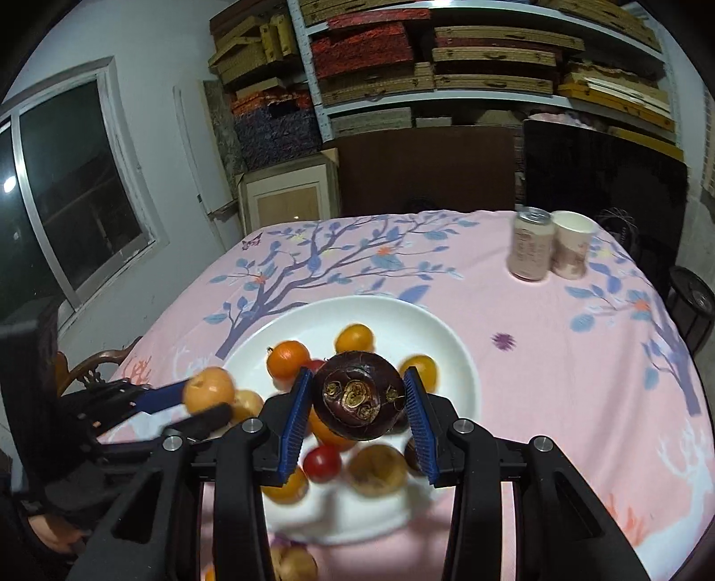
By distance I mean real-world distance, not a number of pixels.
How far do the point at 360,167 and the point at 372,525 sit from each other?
1307mm

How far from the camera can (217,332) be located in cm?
37.6

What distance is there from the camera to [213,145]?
1.224 metres

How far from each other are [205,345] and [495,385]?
378 millimetres

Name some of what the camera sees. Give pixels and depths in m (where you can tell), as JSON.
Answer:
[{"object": "yellowish fruit", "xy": [293, 563]}, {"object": "dark purple mangosteen", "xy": [359, 396], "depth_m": 0.107}]

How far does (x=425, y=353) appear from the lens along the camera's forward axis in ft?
0.860

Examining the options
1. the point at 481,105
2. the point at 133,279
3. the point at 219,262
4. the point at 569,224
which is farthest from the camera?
the point at 133,279

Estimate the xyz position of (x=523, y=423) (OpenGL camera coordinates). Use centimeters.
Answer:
(14.3, -10.3, -19.2)

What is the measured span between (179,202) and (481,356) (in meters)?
1.498

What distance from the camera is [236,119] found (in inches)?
50.00

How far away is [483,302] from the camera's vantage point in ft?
1.054

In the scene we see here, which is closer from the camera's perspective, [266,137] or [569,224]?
[569,224]

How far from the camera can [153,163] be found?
93.6 cm

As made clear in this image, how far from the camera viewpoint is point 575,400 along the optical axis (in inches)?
7.39

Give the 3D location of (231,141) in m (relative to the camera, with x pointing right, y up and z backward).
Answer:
(-0.775, 0.986, -1.323)

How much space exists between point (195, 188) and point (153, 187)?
0.262 m

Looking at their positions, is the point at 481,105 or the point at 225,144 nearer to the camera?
the point at 481,105

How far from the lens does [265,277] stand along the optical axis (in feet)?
1.556
